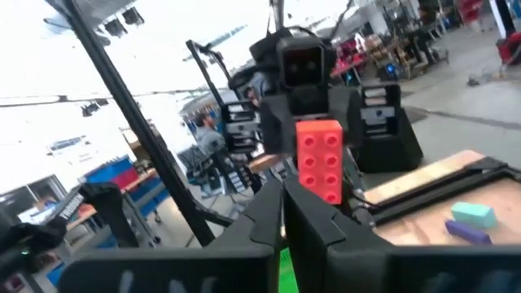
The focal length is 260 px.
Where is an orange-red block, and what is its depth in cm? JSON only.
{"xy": [319, 133], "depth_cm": 18.9}
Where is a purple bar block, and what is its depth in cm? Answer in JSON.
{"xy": [458, 229], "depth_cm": 49.5}
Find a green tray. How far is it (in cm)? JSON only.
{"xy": [286, 273], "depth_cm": 62.7}
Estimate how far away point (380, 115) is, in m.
0.277
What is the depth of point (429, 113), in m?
3.526
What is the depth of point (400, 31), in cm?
534.6
